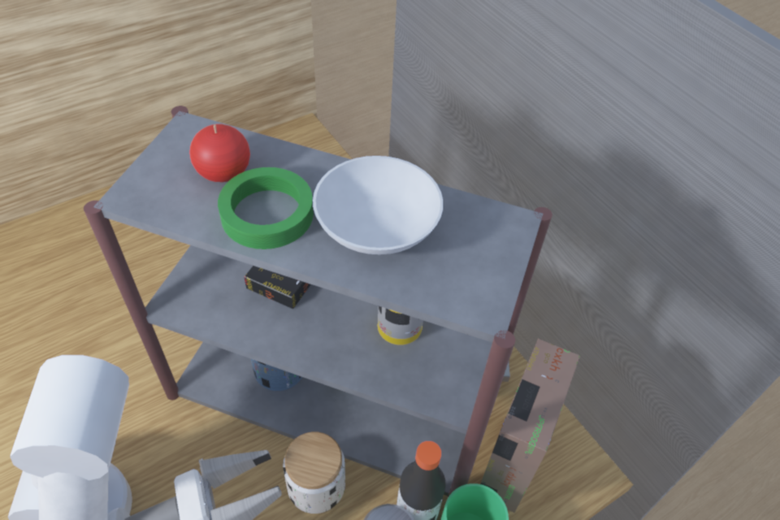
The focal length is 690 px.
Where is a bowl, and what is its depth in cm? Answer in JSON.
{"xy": [378, 204], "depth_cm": 79.1}
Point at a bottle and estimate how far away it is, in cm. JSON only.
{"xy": [422, 483], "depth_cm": 86.3}
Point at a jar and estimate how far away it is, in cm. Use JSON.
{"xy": [314, 472], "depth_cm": 93.9}
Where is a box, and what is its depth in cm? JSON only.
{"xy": [530, 422], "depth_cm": 87.1}
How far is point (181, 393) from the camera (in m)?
1.106
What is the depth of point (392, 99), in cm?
172.2
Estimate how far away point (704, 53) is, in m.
0.914
